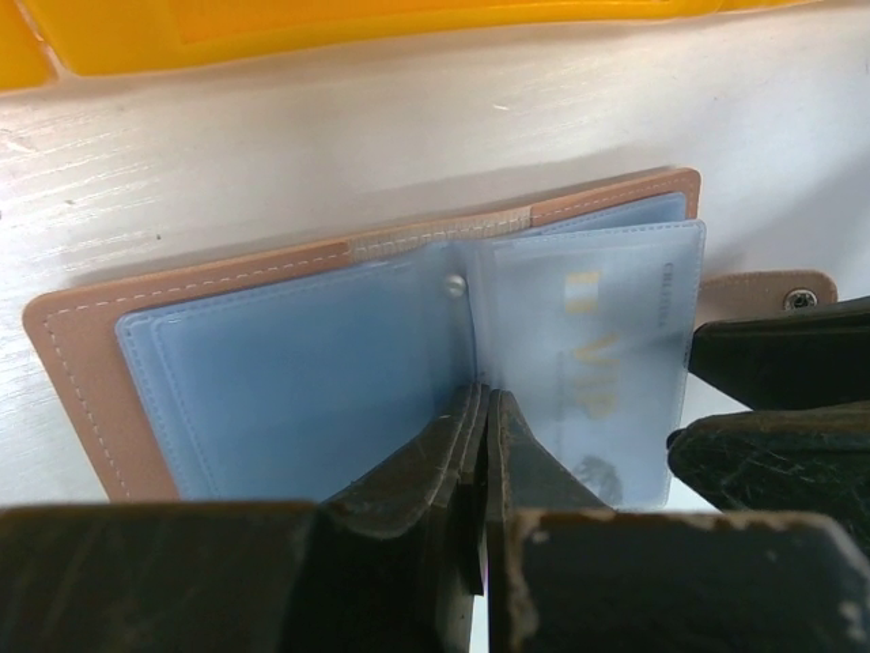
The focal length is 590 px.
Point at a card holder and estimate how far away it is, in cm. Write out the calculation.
Pixel: (298, 373)
Endpoints: (162, 452), (687, 343)
Apparent size = √((687 - 162)² + (452 - 343)²) = 536 px
Physical size ≈ 12.8 cm
Depth = focal length · physical size / apparent size = 590 · 12.8 / 536 = 14.1 cm
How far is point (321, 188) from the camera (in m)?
0.13
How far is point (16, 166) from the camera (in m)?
0.11
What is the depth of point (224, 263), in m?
0.12
